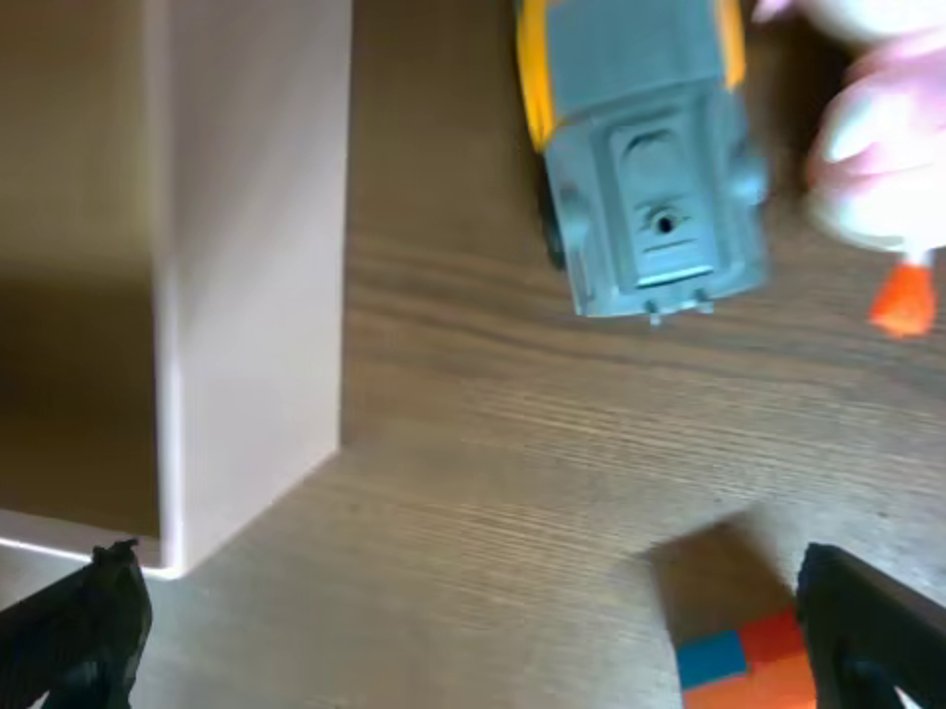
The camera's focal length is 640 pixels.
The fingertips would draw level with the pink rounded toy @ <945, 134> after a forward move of 9 centimetres.
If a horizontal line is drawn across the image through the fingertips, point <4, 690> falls below it.
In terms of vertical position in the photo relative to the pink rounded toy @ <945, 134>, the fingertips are further down.
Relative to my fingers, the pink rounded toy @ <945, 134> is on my right.
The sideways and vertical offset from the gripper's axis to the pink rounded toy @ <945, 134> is 12 centimetres to the right and 6 centimetres up.
